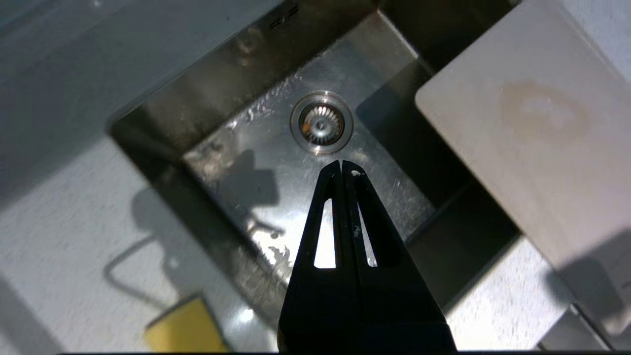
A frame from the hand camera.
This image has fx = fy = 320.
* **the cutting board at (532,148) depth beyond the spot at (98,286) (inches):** 3.6
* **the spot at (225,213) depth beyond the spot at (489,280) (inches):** 8.5
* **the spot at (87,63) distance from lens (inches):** 14.8
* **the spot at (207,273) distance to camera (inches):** 13.2
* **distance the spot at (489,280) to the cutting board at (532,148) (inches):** 7.2
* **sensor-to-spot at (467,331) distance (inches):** 14.3
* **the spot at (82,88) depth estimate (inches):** 14.7
